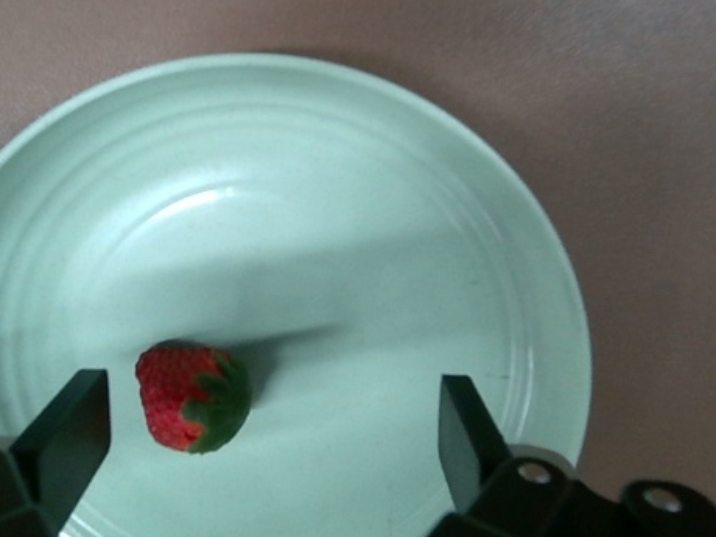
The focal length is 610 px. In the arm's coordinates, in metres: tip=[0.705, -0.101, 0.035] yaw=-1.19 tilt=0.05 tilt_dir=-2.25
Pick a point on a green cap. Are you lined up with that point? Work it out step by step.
Green cap: pixel (223, 405)
Going straight down, the gripper lands at: (278, 362)
Offset right in the image ~ -0.015 m
Offset up in the image ~ -0.003 m
Image right, in the arm's axes = (cos(yaw), sin(yaw)) = (cos(-1.19), sin(-1.19)) = (0.372, -0.928)
Image up, in the arm's axes = (-sin(yaw), cos(yaw)) = (0.928, 0.372)
Move = offset right * image right + offset up * image up = -0.015 * (0.372, -0.928) + (-0.003) * (0.928, 0.372) = (-0.008, 0.013) m
New position = tip + move = (0.705, -0.101) + (-0.008, 0.013) = (0.697, -0.088) m
Distance to move = sqrt((-0.008)**2 + 0.013**2) = 0.015 m
Lined up (within 0.02 m)? 0.015 < 0.02, so yes
